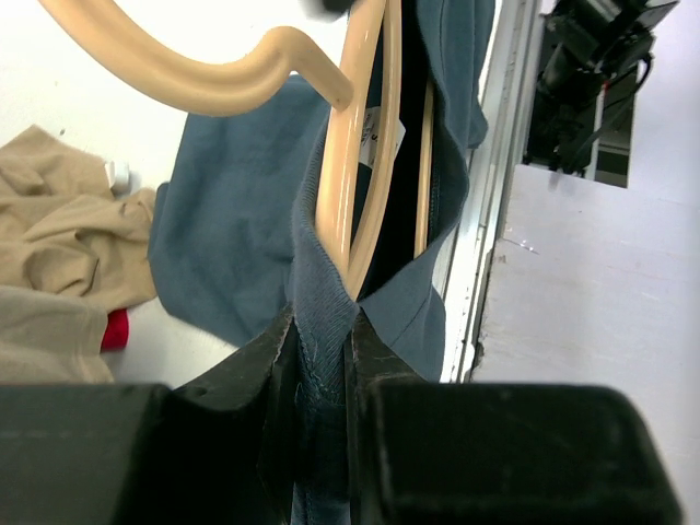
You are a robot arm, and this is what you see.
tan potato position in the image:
tan potato not visible
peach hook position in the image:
[197, 82]
